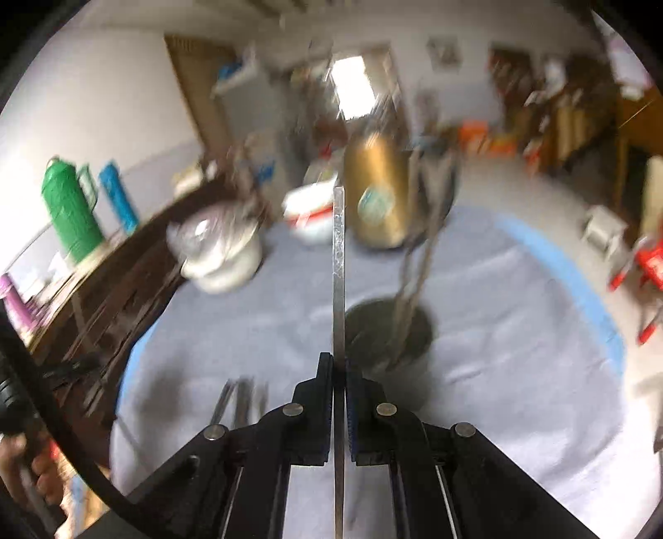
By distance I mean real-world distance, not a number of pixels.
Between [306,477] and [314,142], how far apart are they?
4072 millimetres

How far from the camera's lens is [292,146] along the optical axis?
248.9cm

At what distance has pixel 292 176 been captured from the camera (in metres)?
2.52

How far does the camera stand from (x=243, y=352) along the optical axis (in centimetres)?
35.6

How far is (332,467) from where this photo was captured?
20.2 cm

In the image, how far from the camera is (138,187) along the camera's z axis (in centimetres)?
127.1

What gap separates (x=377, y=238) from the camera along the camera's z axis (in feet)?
1.37

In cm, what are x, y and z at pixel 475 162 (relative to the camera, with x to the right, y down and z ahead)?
(179.6, -166.9, 261.7)

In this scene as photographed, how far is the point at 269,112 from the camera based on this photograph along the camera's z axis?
2162 mm

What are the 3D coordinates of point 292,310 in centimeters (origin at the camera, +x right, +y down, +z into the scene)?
(-6.9, 2.9, 40.1)

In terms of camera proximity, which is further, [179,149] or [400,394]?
[179,149]

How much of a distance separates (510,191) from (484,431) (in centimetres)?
245.3

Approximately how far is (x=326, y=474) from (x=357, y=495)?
0.123 feet

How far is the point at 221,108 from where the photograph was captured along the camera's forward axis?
214.4cm

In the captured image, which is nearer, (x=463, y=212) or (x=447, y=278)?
(x=447, y=278)

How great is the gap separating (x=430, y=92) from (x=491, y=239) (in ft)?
14.18

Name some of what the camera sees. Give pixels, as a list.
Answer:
- holder (388, 332)

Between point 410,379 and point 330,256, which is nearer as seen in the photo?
point 410,379
